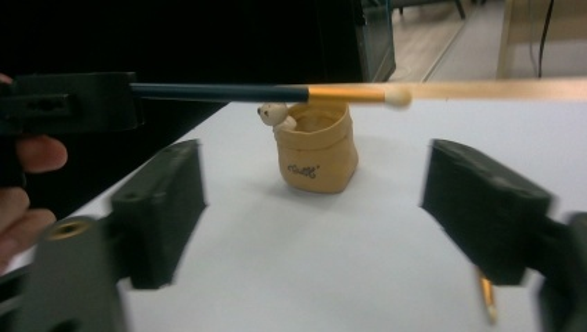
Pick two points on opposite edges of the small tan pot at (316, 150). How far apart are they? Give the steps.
True size ≈ 7.6 cm
Opposite edges: (279, 150), (355, 147)
Size in pixels = √((355 - 279)² + (150 - 147)²) = 76 px
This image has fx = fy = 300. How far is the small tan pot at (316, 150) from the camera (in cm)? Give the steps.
Distance = focal length × true size / size in pixels = 300 × 7.6 / 76 = 30.0 cm
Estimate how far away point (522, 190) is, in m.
0.07
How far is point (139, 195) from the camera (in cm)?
6.9
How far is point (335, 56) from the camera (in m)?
1.47
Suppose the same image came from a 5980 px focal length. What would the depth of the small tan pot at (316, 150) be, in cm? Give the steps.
Distance = focal length × true size / size in pixels = 5980 × 7.6 / 76 = 598.0 cm
